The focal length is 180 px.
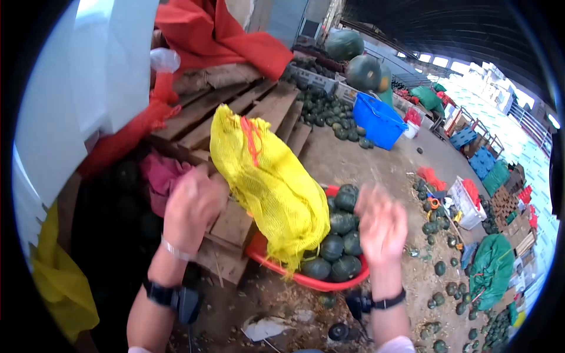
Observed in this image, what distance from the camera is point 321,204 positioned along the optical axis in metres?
0.48

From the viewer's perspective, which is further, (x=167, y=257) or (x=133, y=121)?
(x=133, y=121)

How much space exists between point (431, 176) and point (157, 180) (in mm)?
1979

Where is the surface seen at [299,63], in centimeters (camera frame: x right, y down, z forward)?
(13.0, -142.1, 203.4)

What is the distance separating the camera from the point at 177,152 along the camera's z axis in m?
0.48

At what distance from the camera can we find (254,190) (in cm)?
49.0

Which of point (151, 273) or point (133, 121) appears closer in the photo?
point (151, 273)

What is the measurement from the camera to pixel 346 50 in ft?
1.35

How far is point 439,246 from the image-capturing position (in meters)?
0.90

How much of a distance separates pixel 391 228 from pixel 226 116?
51.2cm

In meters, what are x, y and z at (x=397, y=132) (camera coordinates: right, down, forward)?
(1.076, -0.403, 1.539)

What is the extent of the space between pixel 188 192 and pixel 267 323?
0.54 meters

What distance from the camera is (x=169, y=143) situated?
1.537ft

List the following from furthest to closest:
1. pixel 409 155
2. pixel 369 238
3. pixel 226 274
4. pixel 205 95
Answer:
pixel 409 155 > pixel 205 95 > pixel 226 274 > pixel 369 238

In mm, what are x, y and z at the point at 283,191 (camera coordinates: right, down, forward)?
(-17, 51, 502)

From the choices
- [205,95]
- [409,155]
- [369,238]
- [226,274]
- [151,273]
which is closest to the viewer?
[151,273]

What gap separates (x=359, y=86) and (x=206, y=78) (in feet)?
2.08

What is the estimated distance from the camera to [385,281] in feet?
0.76

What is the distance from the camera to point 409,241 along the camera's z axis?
899 millimetres

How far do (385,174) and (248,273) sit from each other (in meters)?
1.23

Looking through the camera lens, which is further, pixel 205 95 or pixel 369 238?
pixel 205 95

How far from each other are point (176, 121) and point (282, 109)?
47.7 cm

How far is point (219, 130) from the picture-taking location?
48.1 cm
